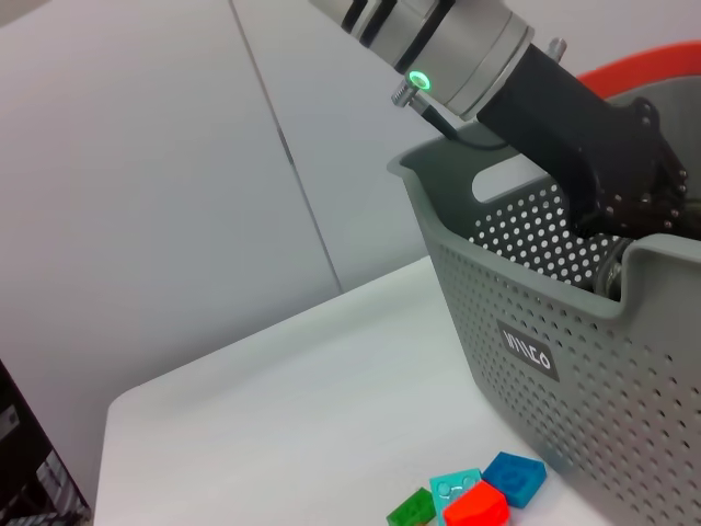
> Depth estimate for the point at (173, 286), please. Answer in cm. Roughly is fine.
82cm, roughly.
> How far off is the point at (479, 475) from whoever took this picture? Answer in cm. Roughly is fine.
The depth is 40cm.
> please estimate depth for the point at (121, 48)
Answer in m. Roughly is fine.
It's about 0.73m away.
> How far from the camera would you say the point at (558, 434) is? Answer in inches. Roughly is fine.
Close to 15in.
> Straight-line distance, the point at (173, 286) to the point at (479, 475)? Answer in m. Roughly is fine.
0.53m or so.
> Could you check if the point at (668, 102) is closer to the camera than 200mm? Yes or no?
No.
